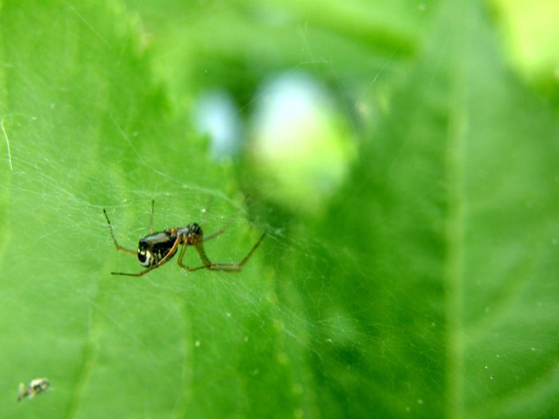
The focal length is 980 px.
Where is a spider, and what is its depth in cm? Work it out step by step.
Pixel: (169, 245)
Opposite edges: (114, 243), (251, 253)
Span in pixels = sqrt((251 - 114)**2 + (253 - 243)**2) = 137 px
True span ~ 1.1 cm
Depth = focal length * true span / span in pixels = 980 * 1.1 / 137 = 7.9 cm
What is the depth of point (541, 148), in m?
0.077
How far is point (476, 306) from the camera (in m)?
0.073
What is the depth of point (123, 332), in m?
0.070
